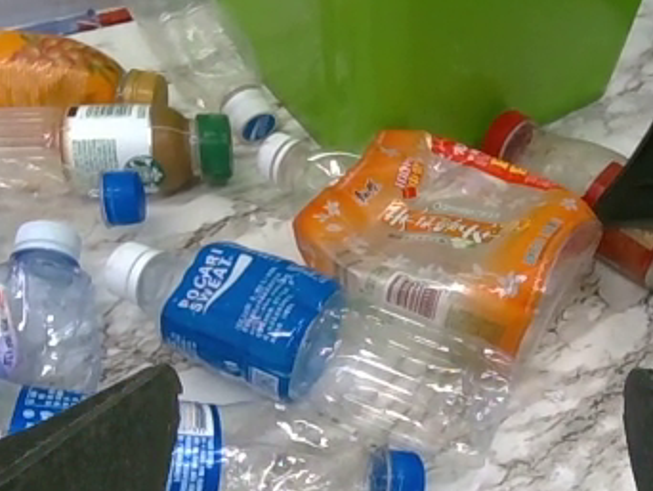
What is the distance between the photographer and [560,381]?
39.3cm

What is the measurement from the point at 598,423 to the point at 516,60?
0.232 metres

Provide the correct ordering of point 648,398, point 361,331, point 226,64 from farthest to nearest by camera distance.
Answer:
point 226,64
point 361,331
point 648,398

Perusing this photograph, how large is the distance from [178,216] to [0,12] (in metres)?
0.259

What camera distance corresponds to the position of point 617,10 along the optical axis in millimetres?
492

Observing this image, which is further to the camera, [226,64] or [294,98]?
[226,64]

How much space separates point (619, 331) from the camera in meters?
0.414

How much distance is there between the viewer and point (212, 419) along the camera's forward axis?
309 mm

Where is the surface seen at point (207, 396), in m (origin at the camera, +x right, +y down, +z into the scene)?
(-0.060, 0.078, 0.393)

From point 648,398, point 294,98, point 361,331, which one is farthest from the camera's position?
point 294,98

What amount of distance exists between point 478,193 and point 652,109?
218 mm

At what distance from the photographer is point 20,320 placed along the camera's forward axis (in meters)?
0.387

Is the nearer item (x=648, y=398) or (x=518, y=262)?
(x=648, y=398)

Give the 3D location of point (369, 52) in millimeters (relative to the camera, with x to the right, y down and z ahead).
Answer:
(25, -106, 420)

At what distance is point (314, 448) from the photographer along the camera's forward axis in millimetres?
372

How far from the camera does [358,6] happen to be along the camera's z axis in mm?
401

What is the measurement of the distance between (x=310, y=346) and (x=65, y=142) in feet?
0.666

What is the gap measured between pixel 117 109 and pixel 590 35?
1.007 feet

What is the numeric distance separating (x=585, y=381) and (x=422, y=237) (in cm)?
11.9

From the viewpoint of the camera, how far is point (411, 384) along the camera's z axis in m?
0.394

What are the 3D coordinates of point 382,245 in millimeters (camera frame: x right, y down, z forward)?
(31, 0, 402)

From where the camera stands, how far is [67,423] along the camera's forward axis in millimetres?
116
